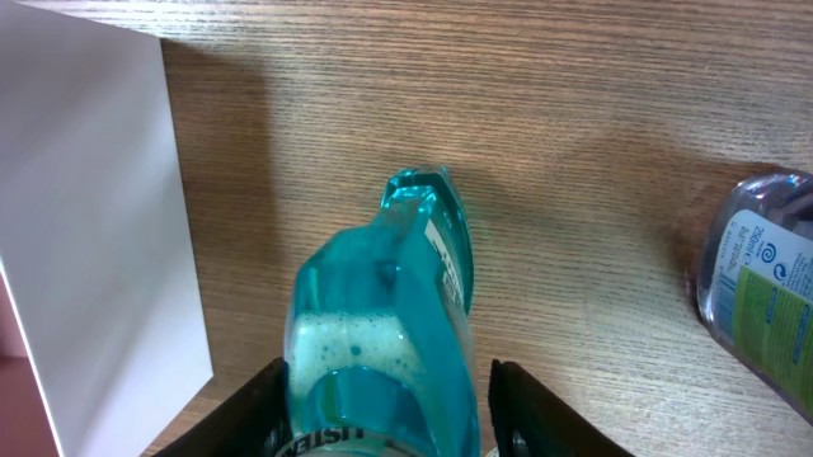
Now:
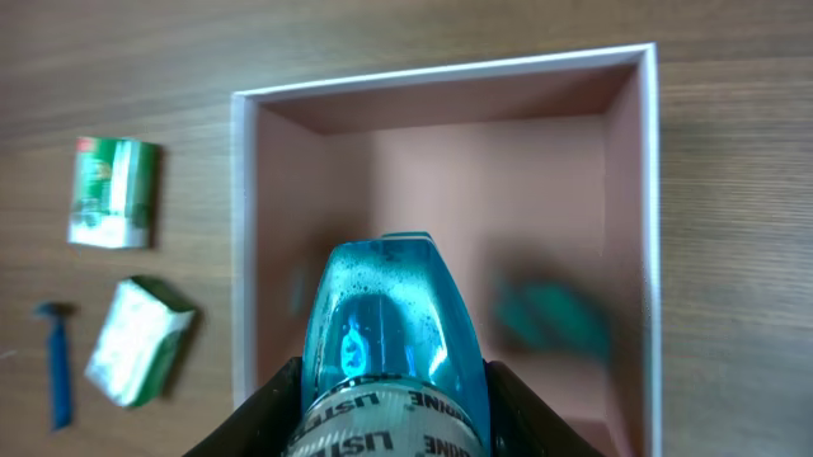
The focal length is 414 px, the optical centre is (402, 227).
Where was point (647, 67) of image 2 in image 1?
out of view
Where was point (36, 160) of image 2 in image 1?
out of view
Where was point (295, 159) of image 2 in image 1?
out of view
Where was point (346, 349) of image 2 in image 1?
moved
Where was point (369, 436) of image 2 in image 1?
out of view
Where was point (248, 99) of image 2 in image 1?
out of view
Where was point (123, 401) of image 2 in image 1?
out of view
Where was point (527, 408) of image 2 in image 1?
on the gripper
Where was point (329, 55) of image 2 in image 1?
out of view
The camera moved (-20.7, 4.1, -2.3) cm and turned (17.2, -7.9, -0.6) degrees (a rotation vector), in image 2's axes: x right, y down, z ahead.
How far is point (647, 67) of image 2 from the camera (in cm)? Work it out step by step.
Match in image 1: out of view, so can't triangulate
Depth by eye ≈ 15.9 cm
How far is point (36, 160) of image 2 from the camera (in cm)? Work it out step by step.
Match in image 1: out of view, so can't triangulate
Depth by eye ≈ 37.7 cm
